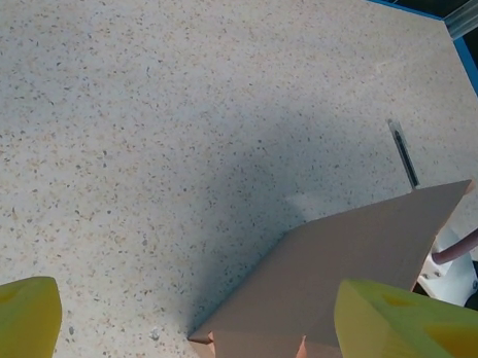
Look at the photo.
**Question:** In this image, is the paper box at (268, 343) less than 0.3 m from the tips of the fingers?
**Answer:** Yep.

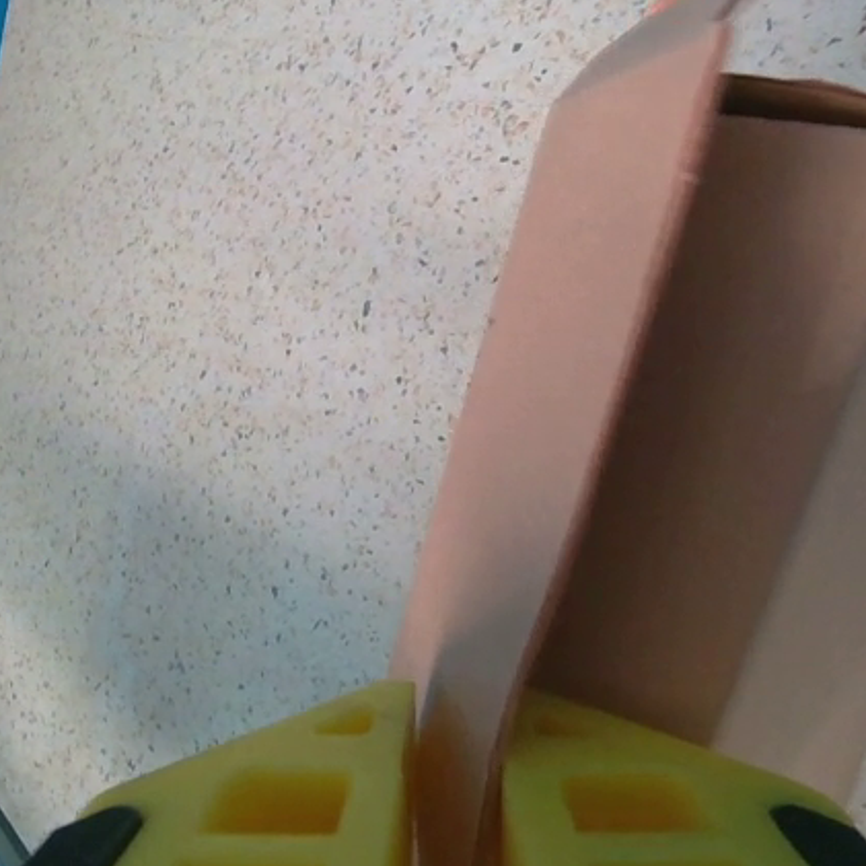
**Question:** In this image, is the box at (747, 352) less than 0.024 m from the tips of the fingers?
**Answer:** Nope.

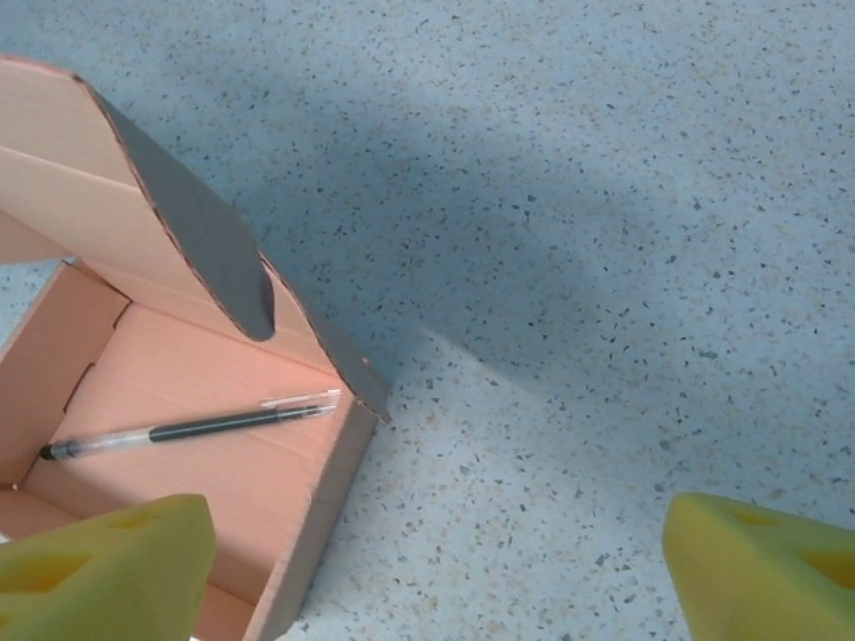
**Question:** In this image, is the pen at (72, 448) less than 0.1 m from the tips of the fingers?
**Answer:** Nope.

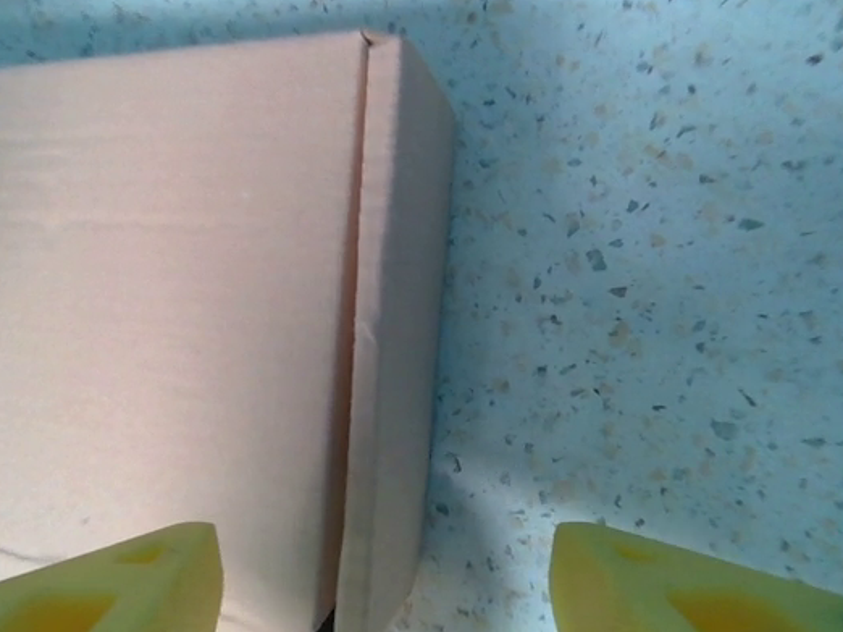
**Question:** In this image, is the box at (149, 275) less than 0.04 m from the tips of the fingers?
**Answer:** Nope.

